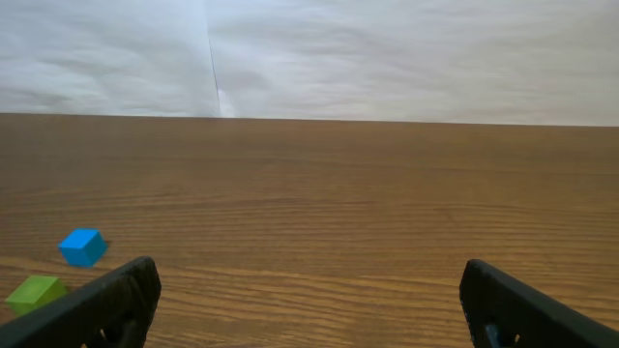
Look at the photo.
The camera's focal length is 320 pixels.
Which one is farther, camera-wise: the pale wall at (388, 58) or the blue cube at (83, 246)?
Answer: That's the pale wall.
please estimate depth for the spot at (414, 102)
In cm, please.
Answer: 60.3 centimeters.
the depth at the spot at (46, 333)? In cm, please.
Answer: 6.1 centimeters.
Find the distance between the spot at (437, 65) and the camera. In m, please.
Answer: It's roughly 0.559 meters from the lens.
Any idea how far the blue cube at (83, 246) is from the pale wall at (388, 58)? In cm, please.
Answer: Just about 52.2 centimeters.
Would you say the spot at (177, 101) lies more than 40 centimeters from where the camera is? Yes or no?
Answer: Yes
